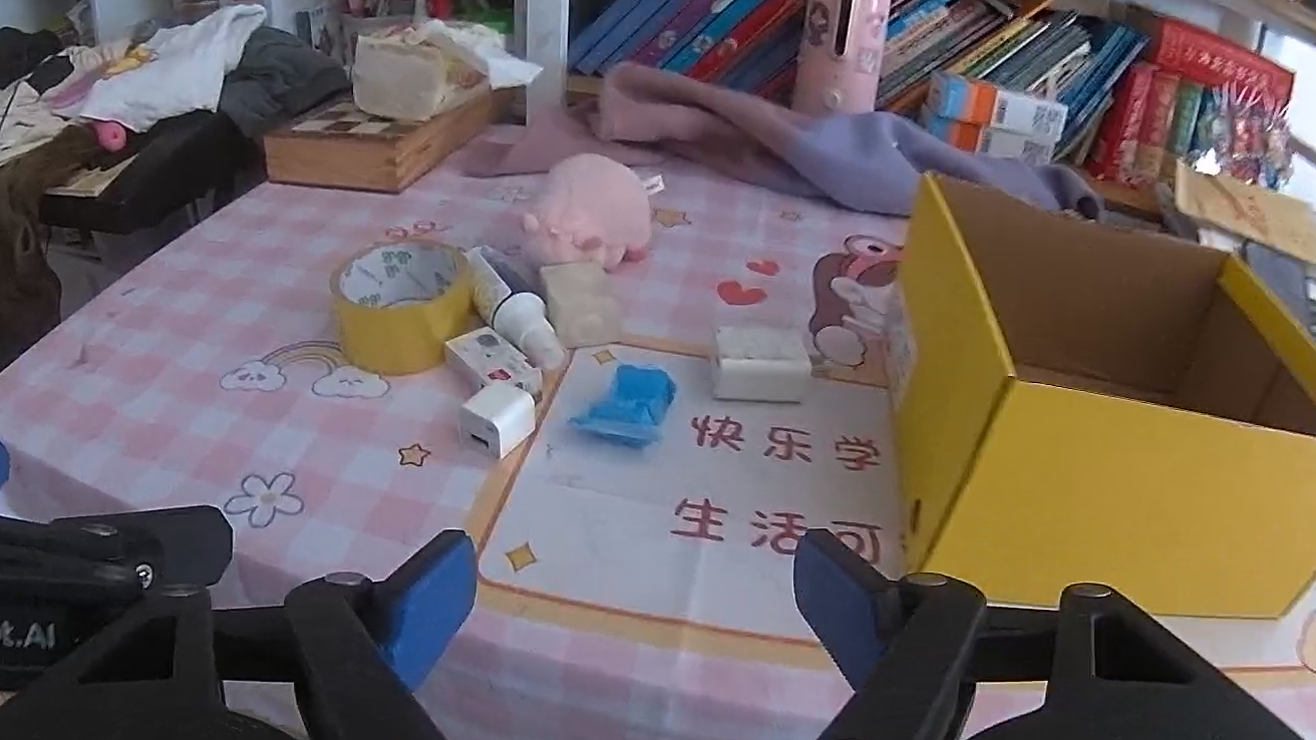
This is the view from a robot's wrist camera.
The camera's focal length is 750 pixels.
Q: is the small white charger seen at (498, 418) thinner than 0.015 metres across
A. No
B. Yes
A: A
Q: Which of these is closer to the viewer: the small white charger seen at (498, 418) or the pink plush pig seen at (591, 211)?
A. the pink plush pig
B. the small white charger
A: B
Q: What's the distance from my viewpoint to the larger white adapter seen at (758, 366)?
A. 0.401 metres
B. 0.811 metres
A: A
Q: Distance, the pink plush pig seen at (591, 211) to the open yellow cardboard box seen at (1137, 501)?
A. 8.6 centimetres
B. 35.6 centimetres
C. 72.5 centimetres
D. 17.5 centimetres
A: B
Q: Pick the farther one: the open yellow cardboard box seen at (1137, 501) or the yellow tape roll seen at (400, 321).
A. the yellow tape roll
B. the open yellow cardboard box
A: A
